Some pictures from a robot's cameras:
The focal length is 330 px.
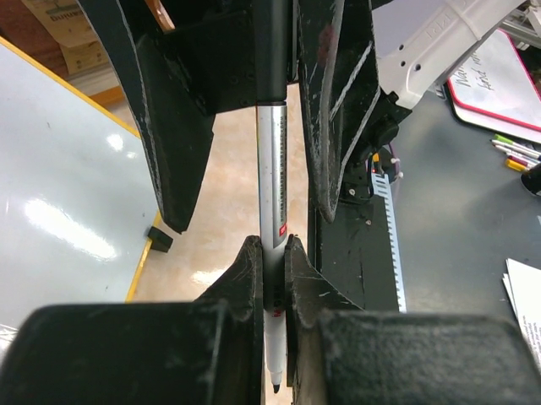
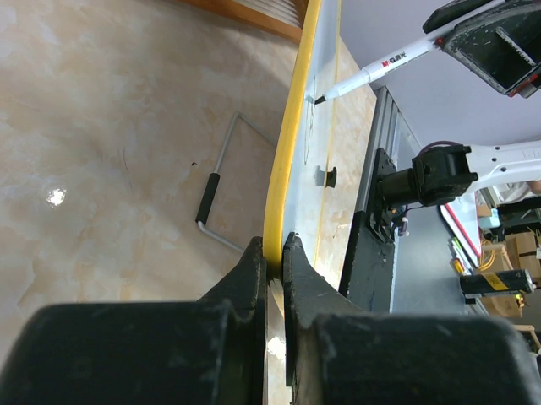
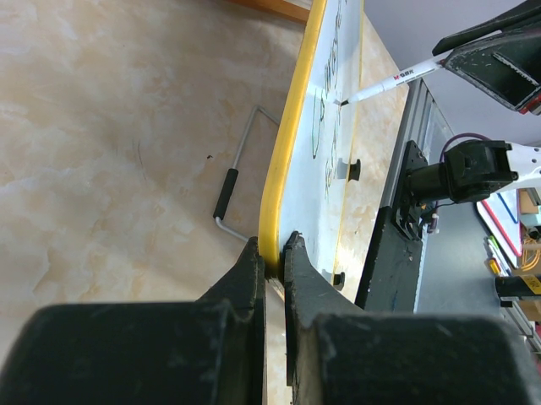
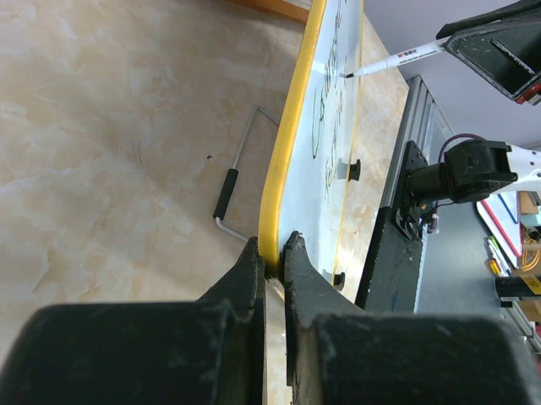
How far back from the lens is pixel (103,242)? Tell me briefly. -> Approximately 0.233 metres.
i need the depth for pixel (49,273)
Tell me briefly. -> 0.208 metres.
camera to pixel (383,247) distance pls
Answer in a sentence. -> It's 0.485 metres away.
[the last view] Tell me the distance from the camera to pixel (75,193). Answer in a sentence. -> Pixel (75,193) sits about 0.226 metres away.
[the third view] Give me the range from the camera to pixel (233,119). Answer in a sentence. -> Its depth is about 0.327 metres.
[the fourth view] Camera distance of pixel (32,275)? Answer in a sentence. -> It's 0.201 metres away.
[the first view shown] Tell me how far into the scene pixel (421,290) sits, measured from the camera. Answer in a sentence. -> The depth is 0.478 metres.
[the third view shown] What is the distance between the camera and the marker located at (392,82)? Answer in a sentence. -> The depth is 0.264 metres.
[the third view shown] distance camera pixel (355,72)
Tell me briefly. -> Looks like 0.320 metres.
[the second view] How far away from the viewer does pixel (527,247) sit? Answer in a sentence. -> The depth is 2.787 metres.
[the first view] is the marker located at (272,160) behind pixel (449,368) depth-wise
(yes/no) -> Yes
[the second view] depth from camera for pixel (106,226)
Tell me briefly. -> Looks like 0.238 metres.
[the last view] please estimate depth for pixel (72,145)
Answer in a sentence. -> It's roughly 0.230 metres from the lens.
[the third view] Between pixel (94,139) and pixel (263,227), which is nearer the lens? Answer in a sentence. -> Pixel (263,227) is nearer the lens.
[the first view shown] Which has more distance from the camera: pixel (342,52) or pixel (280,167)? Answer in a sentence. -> My answer is pixel (342,52).
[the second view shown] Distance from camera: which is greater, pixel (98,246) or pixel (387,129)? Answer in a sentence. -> Pixel (387,129) is deeper.
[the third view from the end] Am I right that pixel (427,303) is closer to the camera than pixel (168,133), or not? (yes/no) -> No
